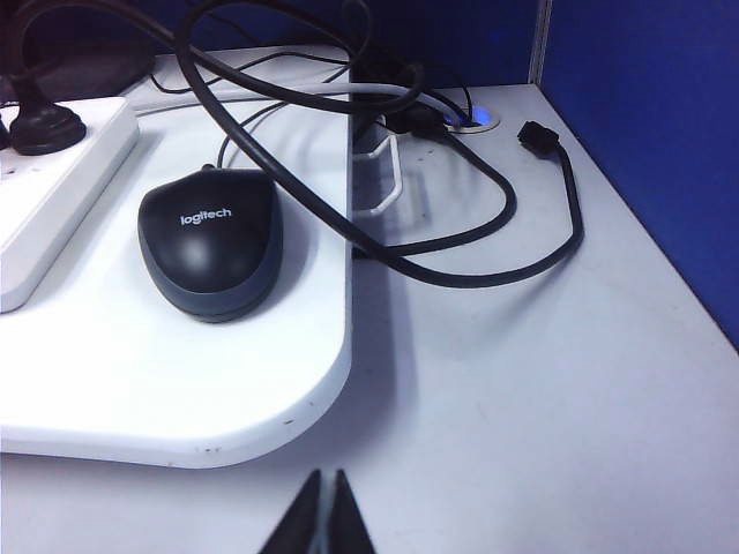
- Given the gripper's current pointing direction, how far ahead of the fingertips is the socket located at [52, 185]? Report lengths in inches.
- 6.9 inches
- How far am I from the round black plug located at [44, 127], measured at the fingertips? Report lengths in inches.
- 11.0 inches
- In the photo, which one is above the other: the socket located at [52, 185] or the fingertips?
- the socket located at [52, 185]
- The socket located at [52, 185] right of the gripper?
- no
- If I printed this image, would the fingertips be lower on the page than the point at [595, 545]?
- no
